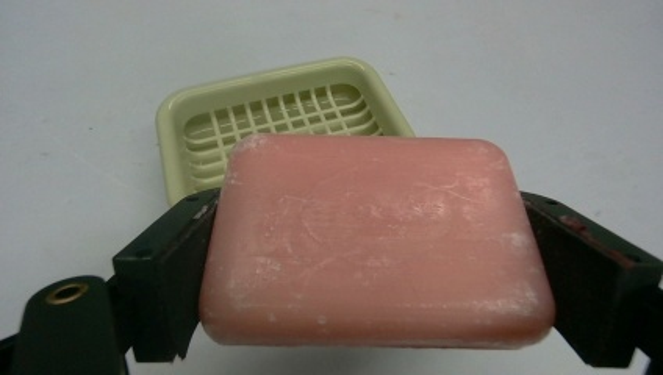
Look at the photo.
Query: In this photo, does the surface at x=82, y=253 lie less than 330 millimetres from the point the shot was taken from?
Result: yes
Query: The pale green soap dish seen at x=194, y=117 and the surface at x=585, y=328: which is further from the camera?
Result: the pale green soap dish seen at x=194, y=117
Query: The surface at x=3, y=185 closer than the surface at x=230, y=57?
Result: yes
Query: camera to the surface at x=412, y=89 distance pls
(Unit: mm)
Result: 235 millimetres
